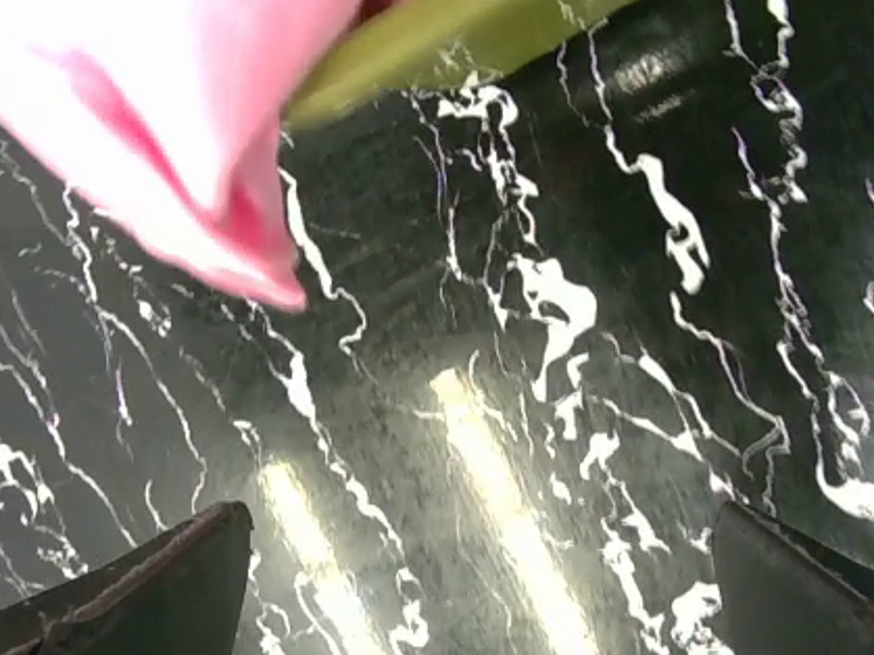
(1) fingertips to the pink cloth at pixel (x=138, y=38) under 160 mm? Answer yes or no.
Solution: Yes
